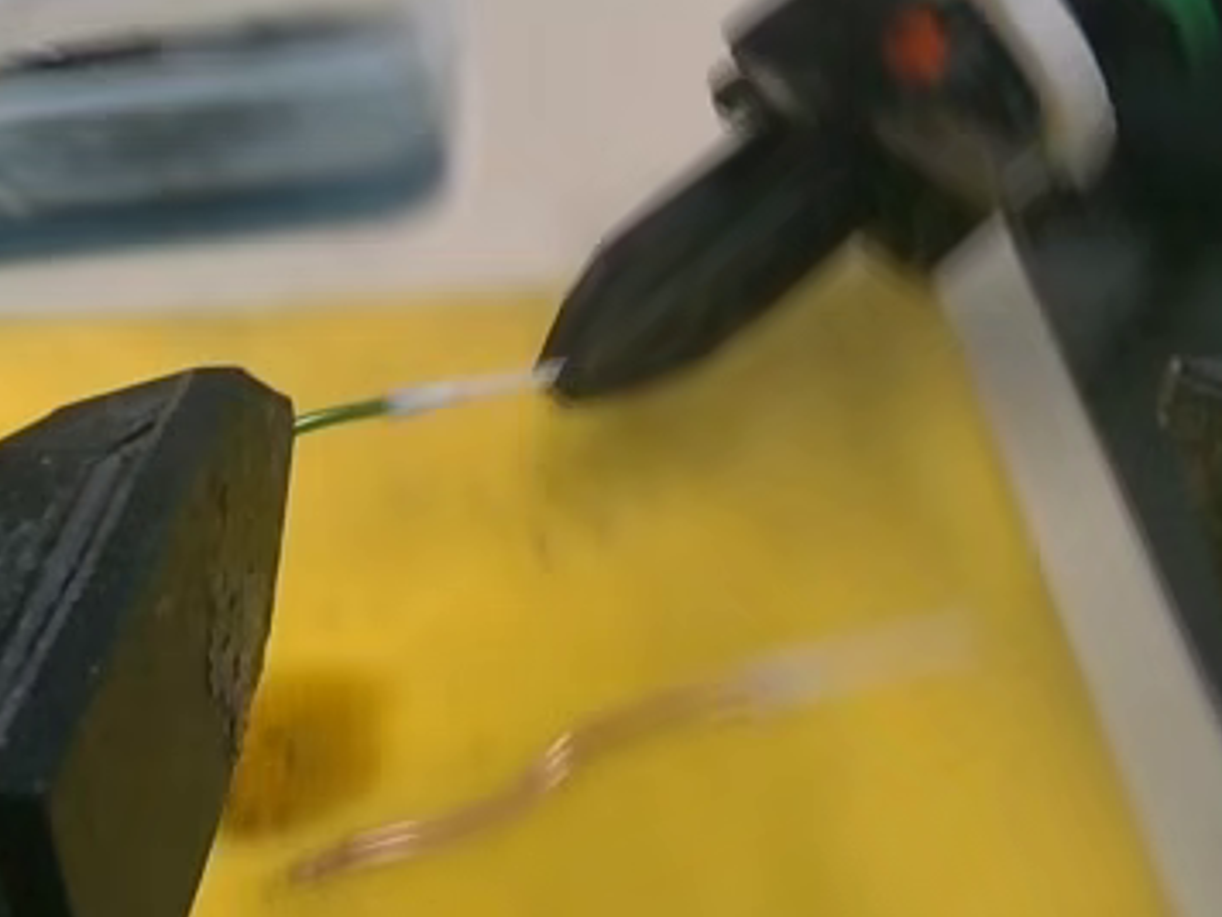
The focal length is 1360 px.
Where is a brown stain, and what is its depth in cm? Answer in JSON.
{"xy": [314, 712], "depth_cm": 26.6}
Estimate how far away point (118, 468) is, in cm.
7.3
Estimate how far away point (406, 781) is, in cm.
25.1
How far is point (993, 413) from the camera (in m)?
0.325
